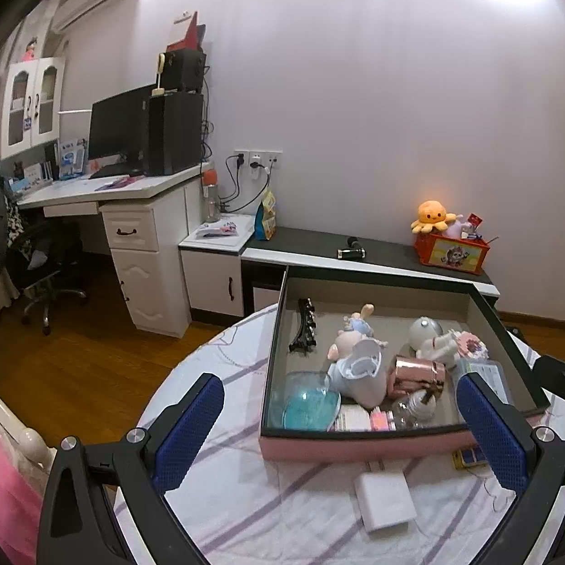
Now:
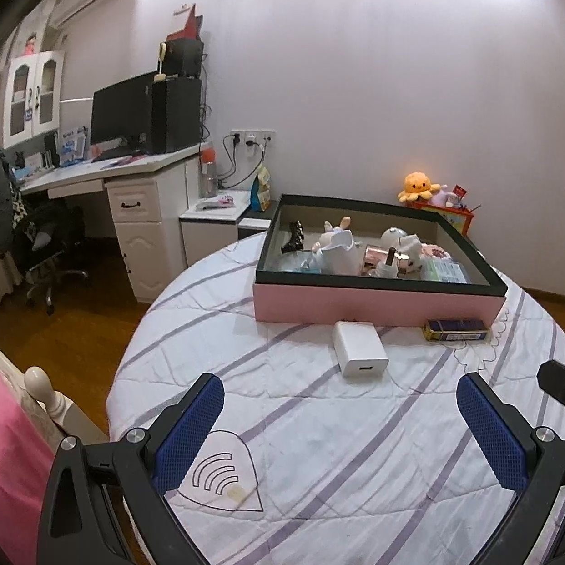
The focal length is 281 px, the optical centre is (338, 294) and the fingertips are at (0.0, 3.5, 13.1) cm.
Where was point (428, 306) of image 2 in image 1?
[462, 438]
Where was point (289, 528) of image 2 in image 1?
out of view
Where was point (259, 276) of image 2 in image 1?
[266, 431]
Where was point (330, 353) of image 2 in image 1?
[352, 503]
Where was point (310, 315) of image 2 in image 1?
[328, 459]
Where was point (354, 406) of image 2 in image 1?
out of view
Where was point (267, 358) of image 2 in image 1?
[281, 515]
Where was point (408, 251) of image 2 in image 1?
[443, 357]
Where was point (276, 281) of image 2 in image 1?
[288, 436]
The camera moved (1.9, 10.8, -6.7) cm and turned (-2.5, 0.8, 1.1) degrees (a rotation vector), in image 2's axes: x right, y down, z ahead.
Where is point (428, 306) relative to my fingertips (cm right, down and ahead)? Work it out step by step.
Match in image 1: (462, 438)
Lens distortion: too large to triangulate
Estimated depth ≈ 28.4 cm
Right of the camera ≈ 9.5 cm
Down from the camera ≈ 1.3 cm
From the fingertips = (right, down, depth) - fingertips = (9.5, 1.3, 28.4) - (0.0, 3.5, 13.1) = (9.5, -2.2, 15.3) cm
Between the fingers? no
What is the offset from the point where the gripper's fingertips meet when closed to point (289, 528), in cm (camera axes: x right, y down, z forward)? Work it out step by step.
Match in image 1: out of view, so can't triangulate
Estimated depth ≈ 12.6 cm
Right of the camera ≈ -3.0 cm
Down from the camera ≈ 14.4 cm
From the fingertips = (right, down, depth) - fingertips = (-3.0, 14.4, 12.6) - (0.0, 3.5, 13.1) = (-3.0, 10.9, -0.5) cm
Between the fingers? no
